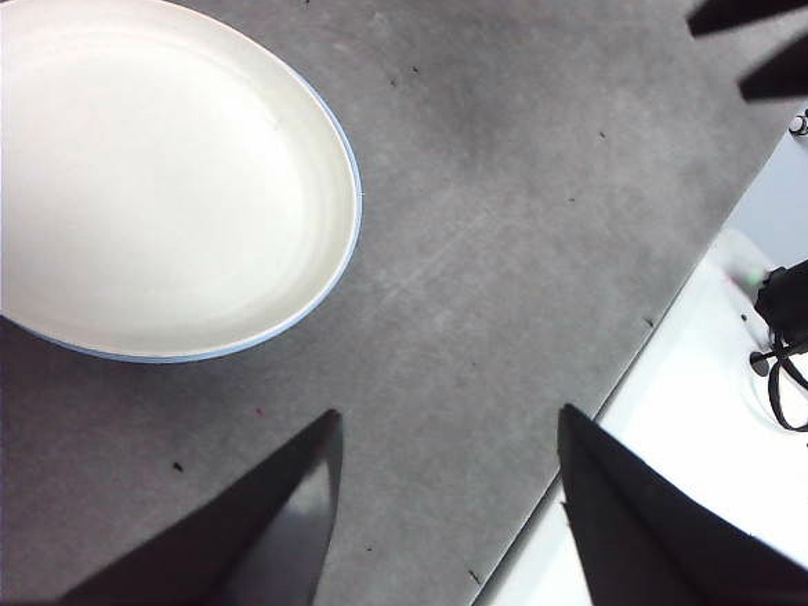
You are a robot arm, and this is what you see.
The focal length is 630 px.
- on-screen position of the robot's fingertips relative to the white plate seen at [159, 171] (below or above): below
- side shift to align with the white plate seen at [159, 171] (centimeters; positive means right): -15.3
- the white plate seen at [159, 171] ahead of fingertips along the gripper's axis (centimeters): 22.1
